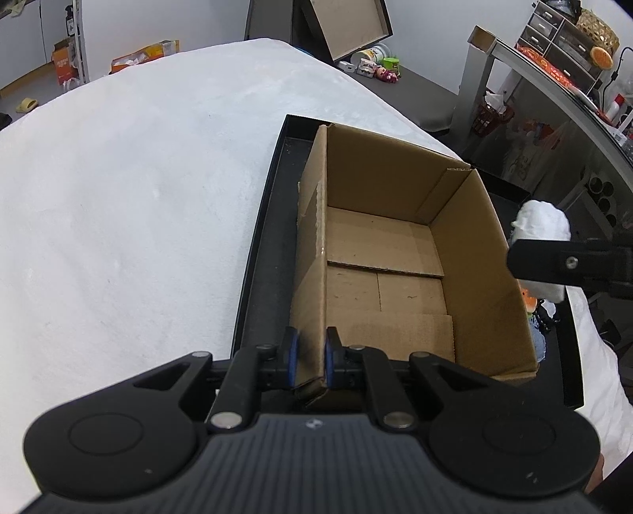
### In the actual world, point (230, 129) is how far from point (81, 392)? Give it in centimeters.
34.5 cm.

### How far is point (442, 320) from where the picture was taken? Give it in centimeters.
23.4 cm.

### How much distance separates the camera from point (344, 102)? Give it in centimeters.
44.5 cm.

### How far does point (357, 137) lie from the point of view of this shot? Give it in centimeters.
22.2 cm.

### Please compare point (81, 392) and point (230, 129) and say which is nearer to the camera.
Point (81, 392).

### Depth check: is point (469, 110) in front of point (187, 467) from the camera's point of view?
No.

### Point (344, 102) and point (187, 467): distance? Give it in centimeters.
51.8 cm.

